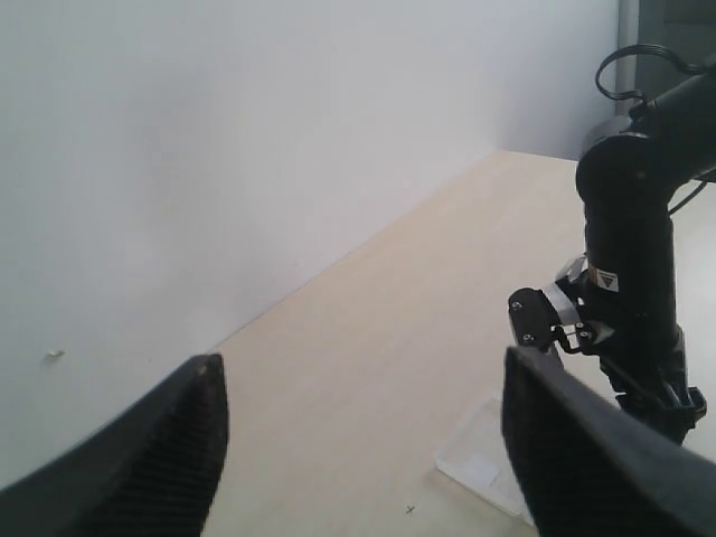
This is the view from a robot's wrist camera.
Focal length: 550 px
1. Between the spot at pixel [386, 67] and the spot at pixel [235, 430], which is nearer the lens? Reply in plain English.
The spot at pixel [235, 430] is the nearer one.
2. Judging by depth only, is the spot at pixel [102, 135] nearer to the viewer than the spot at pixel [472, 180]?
yep
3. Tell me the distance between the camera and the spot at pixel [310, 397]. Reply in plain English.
I'd estimate 67.7 centimetres.
